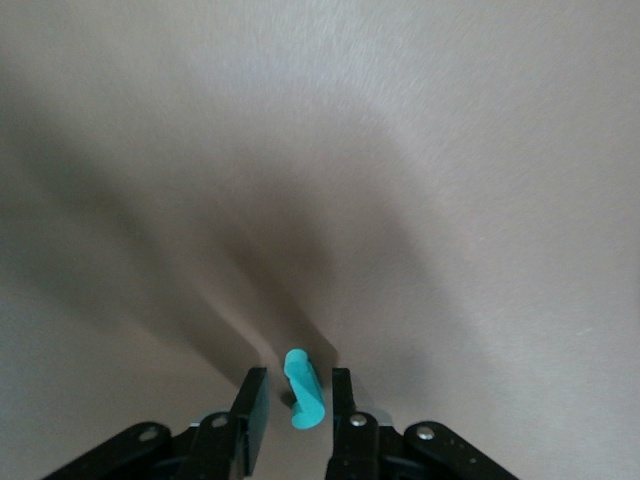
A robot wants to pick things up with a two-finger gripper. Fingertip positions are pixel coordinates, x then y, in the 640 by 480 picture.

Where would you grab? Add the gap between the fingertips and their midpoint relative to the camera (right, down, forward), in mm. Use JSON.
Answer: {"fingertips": [[264, 391], [350, 383]], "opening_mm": 36, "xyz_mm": [-6, 59, 160]}

